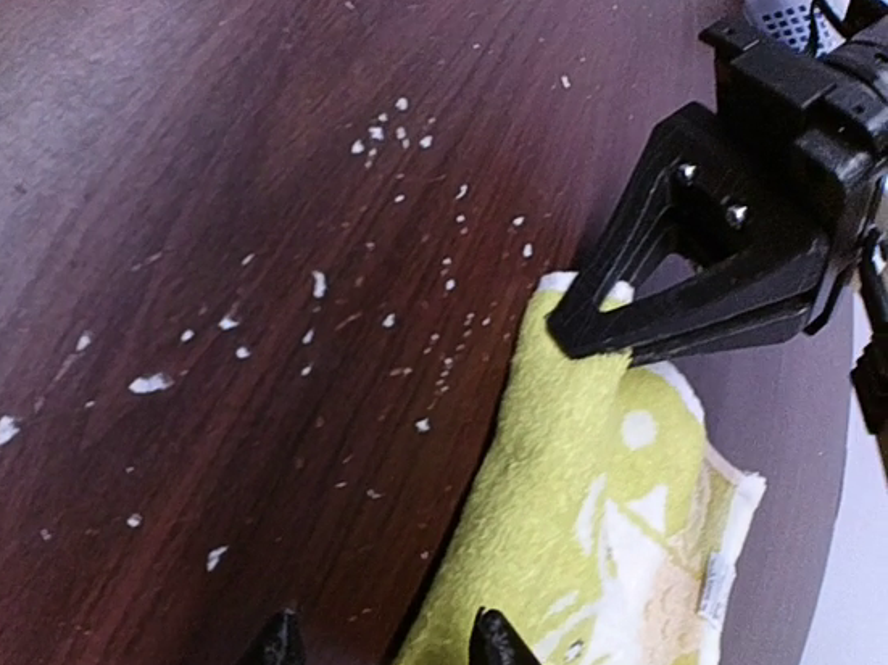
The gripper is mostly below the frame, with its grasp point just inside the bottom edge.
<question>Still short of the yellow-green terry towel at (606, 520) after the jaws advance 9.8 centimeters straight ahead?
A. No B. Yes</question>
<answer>A</answer>
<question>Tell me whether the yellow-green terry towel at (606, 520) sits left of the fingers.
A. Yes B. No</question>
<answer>B</answer>
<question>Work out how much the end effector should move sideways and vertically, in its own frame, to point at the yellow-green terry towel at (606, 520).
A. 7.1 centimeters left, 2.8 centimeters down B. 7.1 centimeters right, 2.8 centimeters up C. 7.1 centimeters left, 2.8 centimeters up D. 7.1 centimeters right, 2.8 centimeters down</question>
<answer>D</answer>
